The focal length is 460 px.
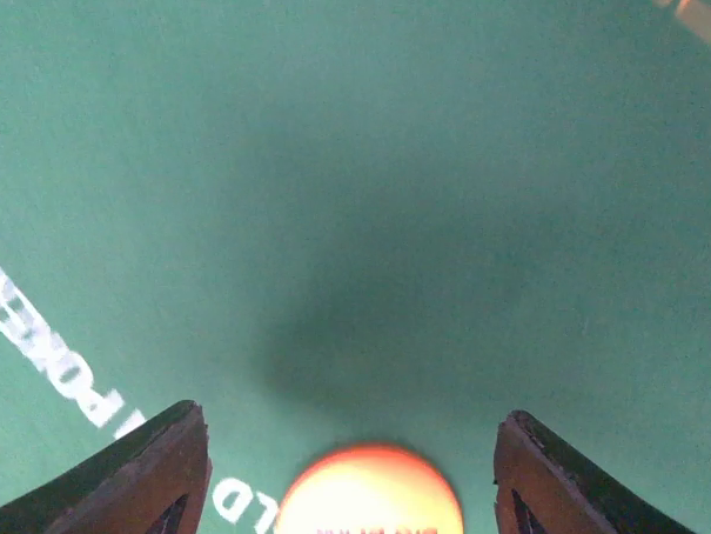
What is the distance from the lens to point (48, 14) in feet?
0.350

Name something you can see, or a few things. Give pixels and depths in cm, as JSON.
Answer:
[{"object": "orange round button", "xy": [369, 502], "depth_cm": 11.7}]

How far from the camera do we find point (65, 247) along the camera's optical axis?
0.112 m

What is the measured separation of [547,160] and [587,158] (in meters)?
0.010

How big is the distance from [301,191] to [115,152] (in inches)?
1.80

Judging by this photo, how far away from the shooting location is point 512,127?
0.113 meters

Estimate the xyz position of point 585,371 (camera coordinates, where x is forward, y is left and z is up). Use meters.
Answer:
(0.120, -0.060, -0.027)

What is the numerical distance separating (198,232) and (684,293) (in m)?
0.125

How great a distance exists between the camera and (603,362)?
0.394 feet

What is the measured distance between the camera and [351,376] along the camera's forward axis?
0.388 ft

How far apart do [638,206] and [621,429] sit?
2.33 inches

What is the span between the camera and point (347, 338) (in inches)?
4.61

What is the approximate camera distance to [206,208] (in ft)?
0.369

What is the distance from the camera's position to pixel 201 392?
11.7cm

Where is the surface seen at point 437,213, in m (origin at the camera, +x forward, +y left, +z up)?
(0.115, -0.020, 0.013)
